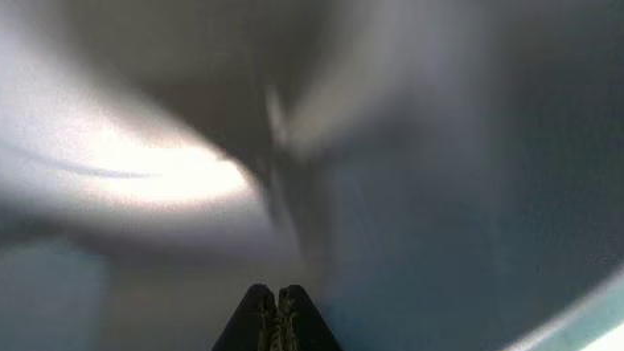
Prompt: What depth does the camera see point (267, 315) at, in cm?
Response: 8.2

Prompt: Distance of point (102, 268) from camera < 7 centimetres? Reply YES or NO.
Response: NO

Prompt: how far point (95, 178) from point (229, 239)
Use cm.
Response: 4.3

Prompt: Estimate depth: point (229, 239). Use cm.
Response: 13.1

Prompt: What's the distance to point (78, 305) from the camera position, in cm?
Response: 12.8

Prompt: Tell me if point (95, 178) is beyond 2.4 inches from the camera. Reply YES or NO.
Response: YES

